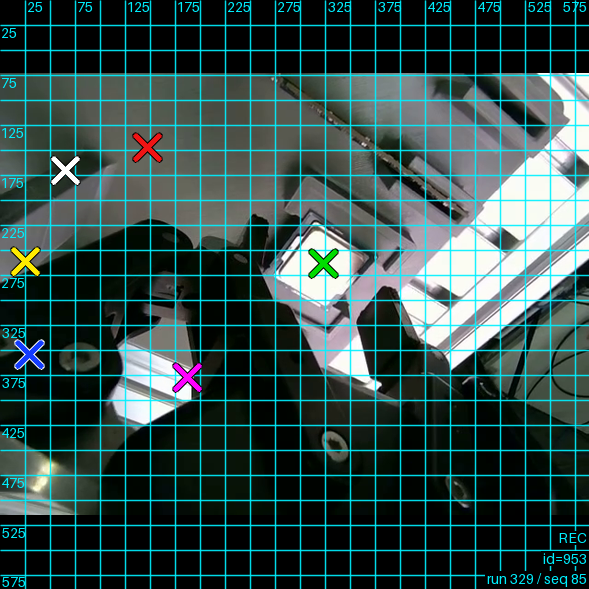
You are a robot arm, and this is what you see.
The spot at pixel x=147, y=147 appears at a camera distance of 0.146 m.
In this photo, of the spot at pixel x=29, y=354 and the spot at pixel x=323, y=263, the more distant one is the spot at pixel x=323, y=263.
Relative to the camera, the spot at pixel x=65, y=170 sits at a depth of 0.133 m.
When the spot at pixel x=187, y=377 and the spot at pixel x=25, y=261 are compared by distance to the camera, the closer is the spot at pixel x=25, y=261.
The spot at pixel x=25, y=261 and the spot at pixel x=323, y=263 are 0.110 m apart.
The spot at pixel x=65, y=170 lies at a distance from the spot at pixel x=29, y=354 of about 0.102 m.
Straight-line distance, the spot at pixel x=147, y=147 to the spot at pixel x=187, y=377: 0.142 m.
